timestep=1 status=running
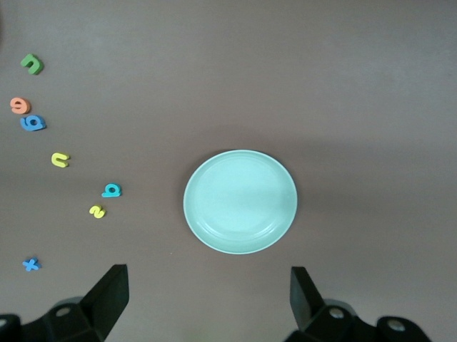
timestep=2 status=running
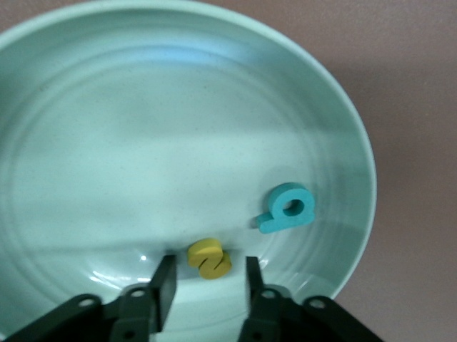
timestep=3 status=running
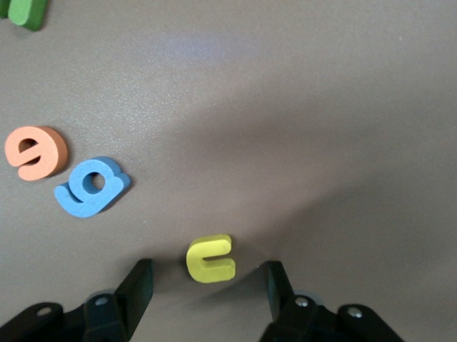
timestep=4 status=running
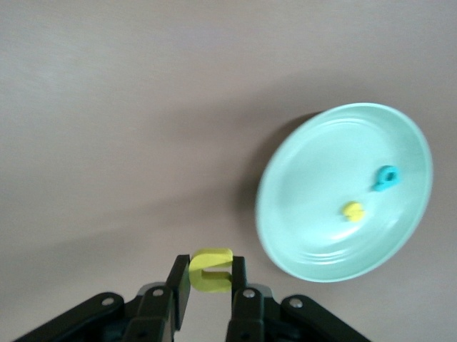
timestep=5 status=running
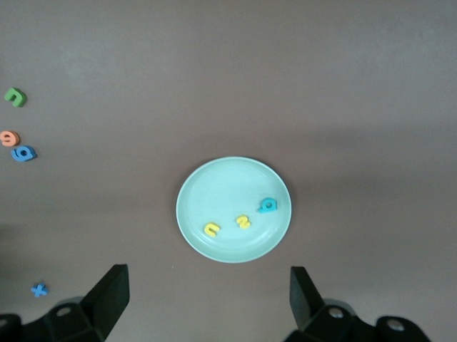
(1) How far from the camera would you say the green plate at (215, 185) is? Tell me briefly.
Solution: 48.3 cm, roughly.
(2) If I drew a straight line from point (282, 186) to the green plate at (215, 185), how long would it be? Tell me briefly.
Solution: Estimated: 11.5 cm.
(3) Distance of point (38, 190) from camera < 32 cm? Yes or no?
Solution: no
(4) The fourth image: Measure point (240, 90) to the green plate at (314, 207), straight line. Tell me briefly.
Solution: Around 14.9 cm, point to point.
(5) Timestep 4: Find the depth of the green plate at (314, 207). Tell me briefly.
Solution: 30.3 cm from the camera.
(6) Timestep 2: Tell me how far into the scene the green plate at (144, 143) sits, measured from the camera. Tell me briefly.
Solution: Depth: 12.8 cm.
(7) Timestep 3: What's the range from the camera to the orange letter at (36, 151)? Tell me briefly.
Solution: Depth: 13.3 cm.
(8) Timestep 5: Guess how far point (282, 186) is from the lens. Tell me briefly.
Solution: Depth: 46.5 cm.
